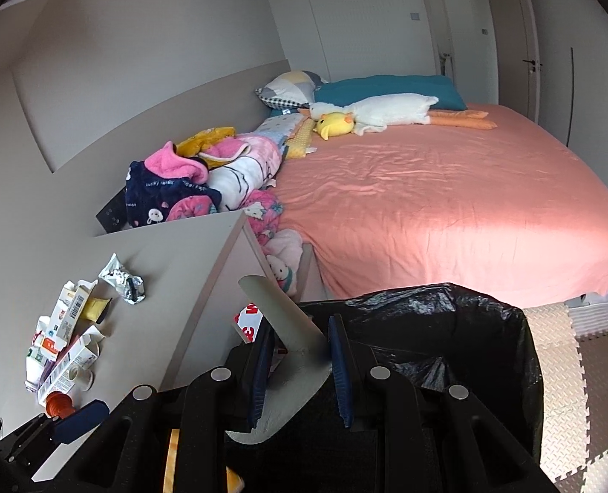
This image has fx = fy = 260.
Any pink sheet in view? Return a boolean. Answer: true
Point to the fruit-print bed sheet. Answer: not in the image
